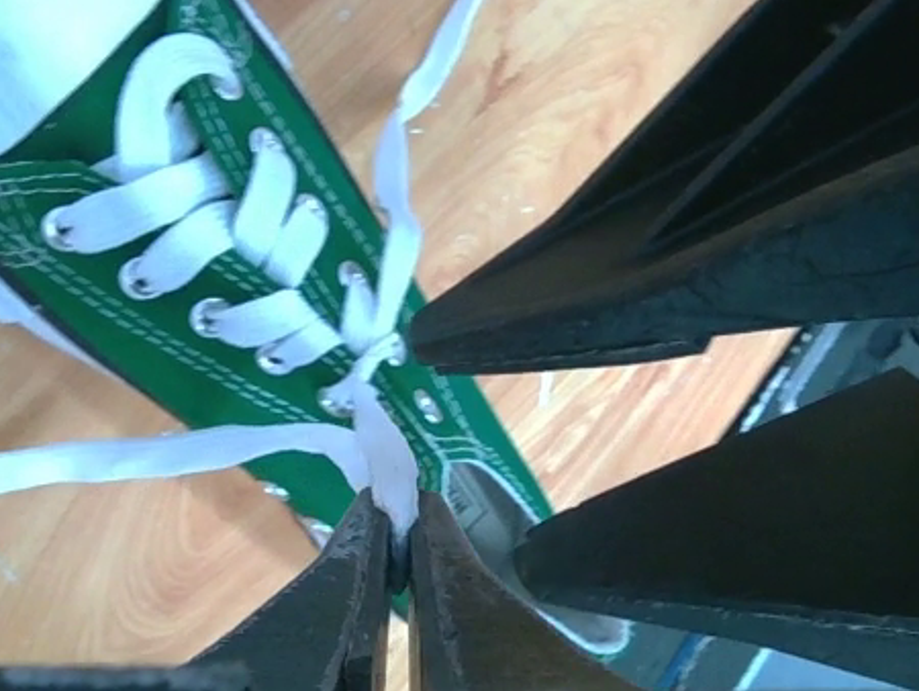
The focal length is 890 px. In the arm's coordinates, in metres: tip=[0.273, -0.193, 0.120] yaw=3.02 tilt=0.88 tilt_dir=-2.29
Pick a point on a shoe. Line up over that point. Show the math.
Shoe: pixel (39, 64)
Going straight down, the gripper lands at: (223, 422)
Gap right in the image: about -0.038 m
Gap up in the image: about 0.076 m
Image right, in the arm's axes = (cos(yaw), sin(yaw)) = (cos(3.02), sin(3.02)) = (-0.993, 0.121)
Image up, in the arm's axes = (-sin(yaw), cos(yaw)) = (-0.121, -0.993)
Move = gap right * image right + gap up * image up = -0.038 * (-0.993, 0.121) + 0.076 * (-0.121, -0.993) = (0.029, -0.080) m
Target = tip + move = (0.273, -0.193) + (0.029, -0.080) = (0.302, -0.273) m
Distance to move = sqrt(0.029^2 + (-0.080)^2) = 0.085 m
Already lined up (within 0.02 m)? 0.085 >= 0.02, so no
